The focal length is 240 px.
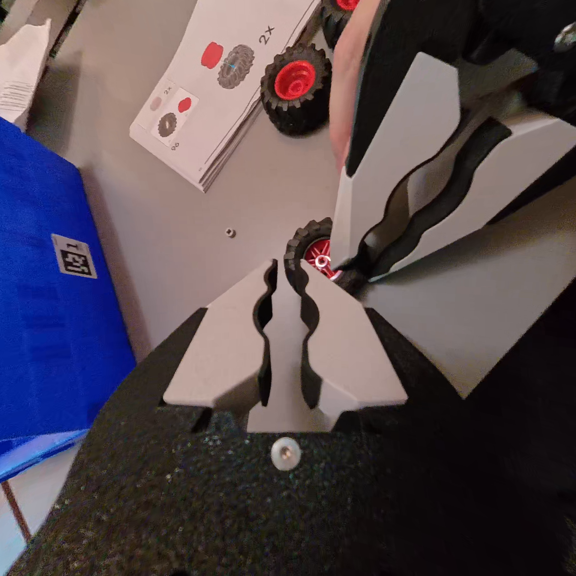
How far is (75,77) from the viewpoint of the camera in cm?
30.1

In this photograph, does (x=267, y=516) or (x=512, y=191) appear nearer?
(x=267, y=516)

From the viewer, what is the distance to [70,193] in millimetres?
249

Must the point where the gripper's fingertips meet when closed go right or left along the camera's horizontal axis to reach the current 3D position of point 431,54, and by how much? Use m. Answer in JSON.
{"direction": "right", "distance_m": 0.042}

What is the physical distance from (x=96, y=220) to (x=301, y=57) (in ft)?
0.82

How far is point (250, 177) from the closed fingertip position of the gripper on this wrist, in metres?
0.10

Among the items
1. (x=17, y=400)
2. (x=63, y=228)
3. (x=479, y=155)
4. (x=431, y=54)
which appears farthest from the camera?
(x=63, y=228)

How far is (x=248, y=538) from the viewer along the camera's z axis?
4.0 centimetres

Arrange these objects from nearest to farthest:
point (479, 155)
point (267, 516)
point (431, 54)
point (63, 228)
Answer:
point (267, 516) → point (431, 54) → point (479, 155) → point (63, 228)

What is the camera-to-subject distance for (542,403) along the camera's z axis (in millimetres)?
181

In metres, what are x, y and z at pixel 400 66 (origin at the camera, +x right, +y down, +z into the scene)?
(0.034, -0.067, 0.073)

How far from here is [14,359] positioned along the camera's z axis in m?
0.14

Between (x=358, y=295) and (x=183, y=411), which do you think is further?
(x=358, y=295)

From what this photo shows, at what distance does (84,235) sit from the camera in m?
0.24

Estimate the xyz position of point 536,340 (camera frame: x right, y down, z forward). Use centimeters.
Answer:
(18.0, 3.8, 17.5)

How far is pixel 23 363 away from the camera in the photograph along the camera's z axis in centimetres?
14.7

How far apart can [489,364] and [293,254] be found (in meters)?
0.13

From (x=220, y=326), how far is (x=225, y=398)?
2.8cm

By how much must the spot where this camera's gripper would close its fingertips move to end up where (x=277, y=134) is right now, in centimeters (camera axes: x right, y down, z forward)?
(-0.9, -11.5, 5.1)

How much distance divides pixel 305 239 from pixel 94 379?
0.614 feet

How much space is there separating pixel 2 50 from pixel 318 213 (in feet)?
1.36

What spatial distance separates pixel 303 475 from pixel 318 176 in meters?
0.19

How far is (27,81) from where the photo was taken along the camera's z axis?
0.861 feet

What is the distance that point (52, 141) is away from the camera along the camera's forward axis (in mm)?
302

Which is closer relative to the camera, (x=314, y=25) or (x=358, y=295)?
(x=358, y=295)

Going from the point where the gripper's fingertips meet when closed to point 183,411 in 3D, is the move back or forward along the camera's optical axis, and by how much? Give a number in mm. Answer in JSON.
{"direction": "back", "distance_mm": 91}

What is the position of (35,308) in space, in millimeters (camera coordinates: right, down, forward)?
(-175, 14, 168)
